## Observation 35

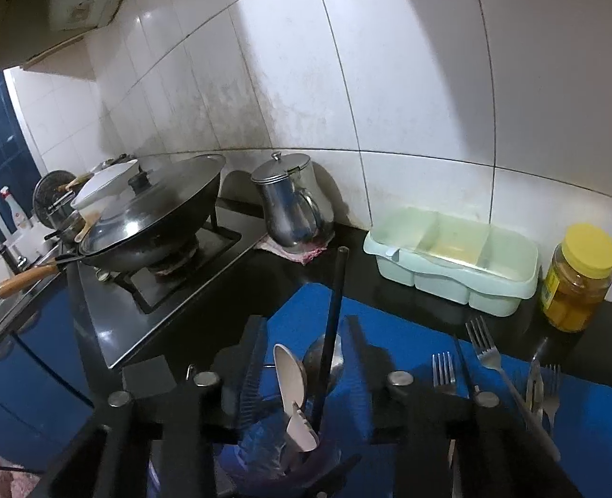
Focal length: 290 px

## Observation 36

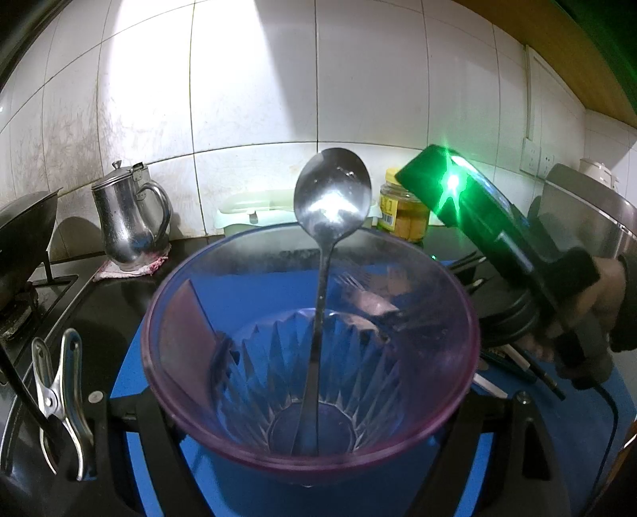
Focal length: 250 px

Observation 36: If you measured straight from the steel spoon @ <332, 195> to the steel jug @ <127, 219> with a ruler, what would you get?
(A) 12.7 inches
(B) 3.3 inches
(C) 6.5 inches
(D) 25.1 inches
(A) 12.7 inches
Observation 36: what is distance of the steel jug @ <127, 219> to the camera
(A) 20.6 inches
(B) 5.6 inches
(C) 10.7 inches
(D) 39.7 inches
(C) 10.7 inches
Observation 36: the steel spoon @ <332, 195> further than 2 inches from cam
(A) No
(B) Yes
(B) Yes
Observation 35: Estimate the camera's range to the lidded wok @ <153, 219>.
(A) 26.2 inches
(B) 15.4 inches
(B) 15.4 inches
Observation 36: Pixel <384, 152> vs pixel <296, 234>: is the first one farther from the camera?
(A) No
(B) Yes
(B) Yes
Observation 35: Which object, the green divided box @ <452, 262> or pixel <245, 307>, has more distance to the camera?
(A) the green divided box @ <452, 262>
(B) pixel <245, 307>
(B) pixel <245, 307>
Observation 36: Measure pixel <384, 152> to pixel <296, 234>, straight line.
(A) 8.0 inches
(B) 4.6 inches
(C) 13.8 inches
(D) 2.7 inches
(C) 13.8 inches
